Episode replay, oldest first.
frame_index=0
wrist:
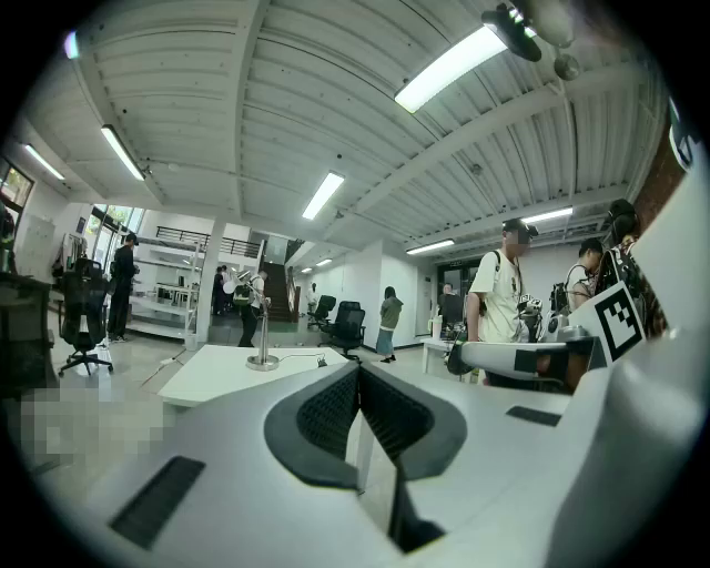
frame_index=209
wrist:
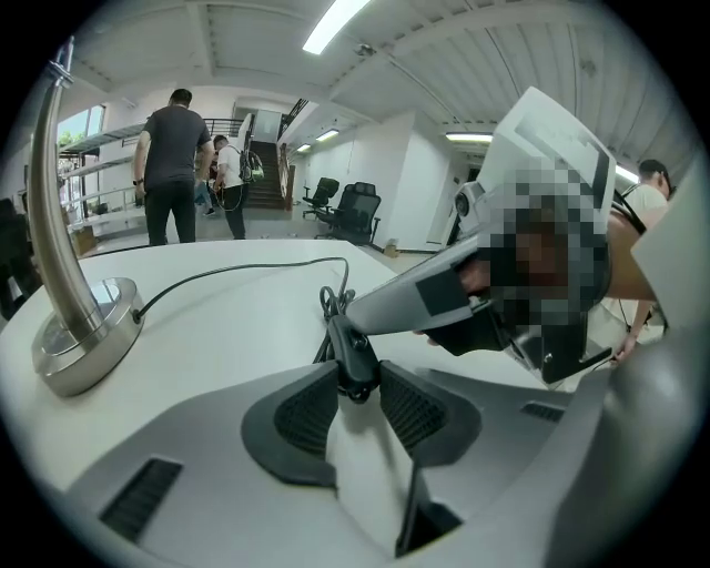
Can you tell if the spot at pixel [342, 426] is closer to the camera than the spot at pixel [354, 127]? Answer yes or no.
Yes.
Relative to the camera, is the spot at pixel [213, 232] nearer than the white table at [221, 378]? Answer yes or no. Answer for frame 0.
No.
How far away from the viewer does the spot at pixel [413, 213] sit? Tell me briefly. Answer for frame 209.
Around 320cm.
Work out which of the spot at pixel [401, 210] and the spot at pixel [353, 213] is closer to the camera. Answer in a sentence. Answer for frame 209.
The spot at pixel [353, 213] is closer.
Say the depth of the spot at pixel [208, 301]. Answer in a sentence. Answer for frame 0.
The spot at pixel [208, 301] sits about 268cm away.
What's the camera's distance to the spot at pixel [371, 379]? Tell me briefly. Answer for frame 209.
9cm.
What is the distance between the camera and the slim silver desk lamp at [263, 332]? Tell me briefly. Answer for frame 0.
Looks like 68cm.
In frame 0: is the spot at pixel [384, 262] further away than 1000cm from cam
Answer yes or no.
No.
